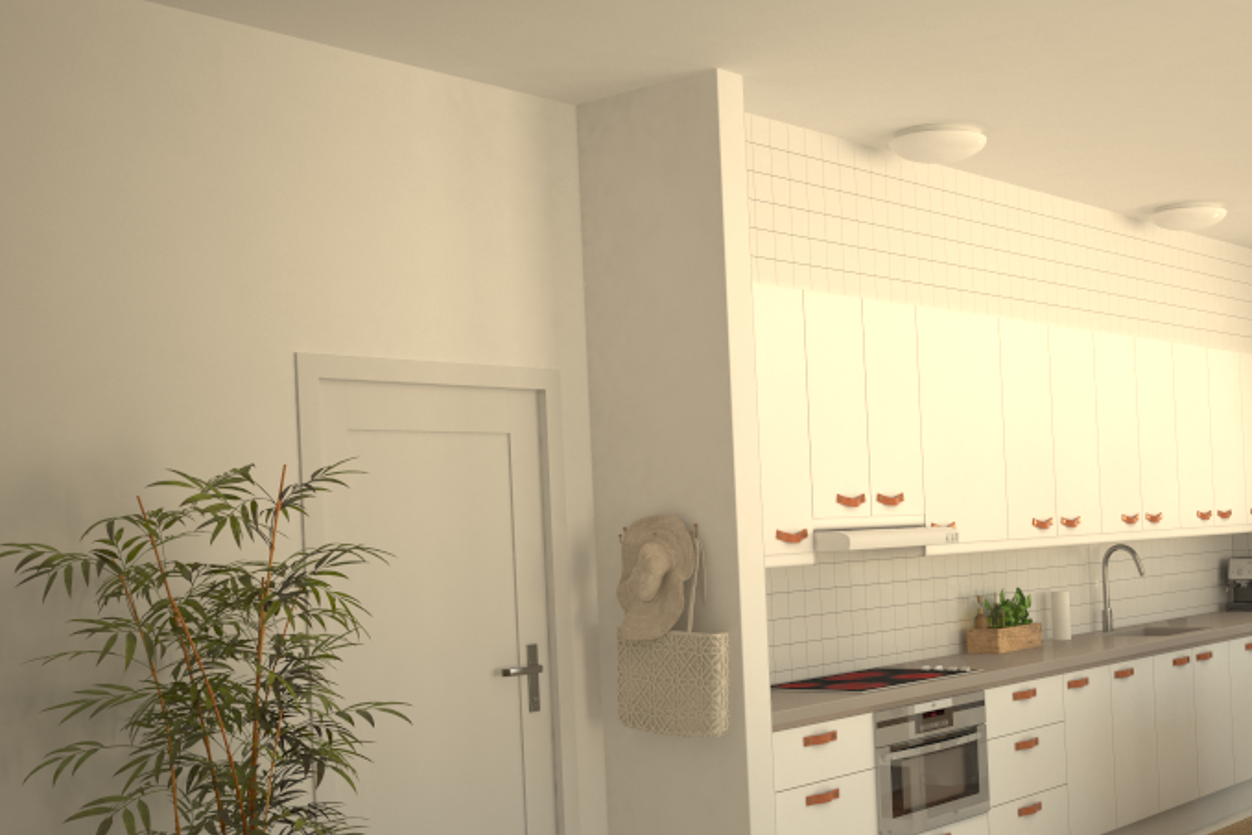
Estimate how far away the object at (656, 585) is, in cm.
506.0
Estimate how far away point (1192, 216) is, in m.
7.524
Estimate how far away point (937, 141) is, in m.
5.851
